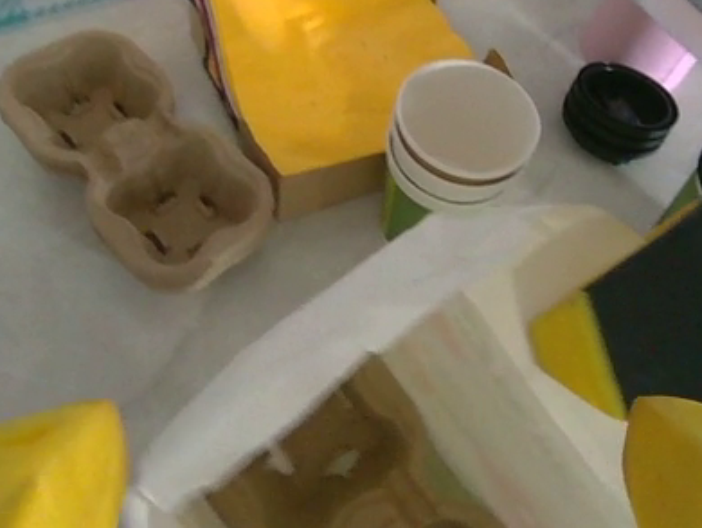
Input: Moving forward 200mm along where it's aimed, does the hand stay short of the takeout coffee? Reply YES or NO.
Output: YES
Input: left or right of the jaws: the takeout coffee
Output: right
Input: I need to line up with the spare cup carrier. How far sideways (mm)? Use signs: + is right.
Output: -154
Input: The spare cup carrier — how far ahead of the fingertips along the approach axis (mm)?
Output: 357
